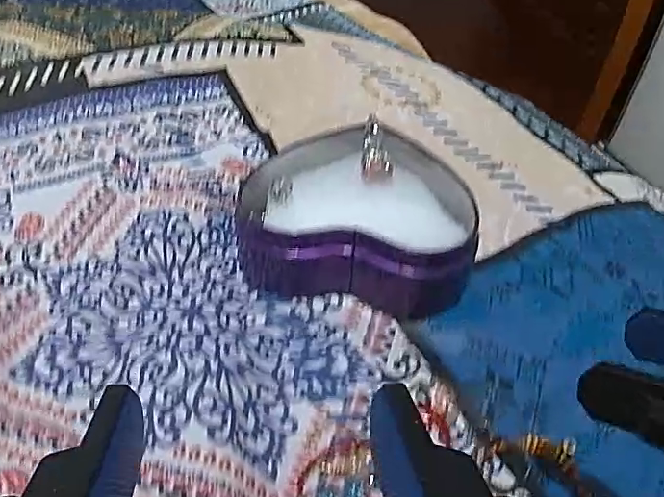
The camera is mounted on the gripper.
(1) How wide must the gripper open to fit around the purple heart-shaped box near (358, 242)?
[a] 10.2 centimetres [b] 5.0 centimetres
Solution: a
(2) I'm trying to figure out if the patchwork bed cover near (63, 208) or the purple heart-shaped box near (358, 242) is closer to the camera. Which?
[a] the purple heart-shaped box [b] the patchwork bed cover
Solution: a
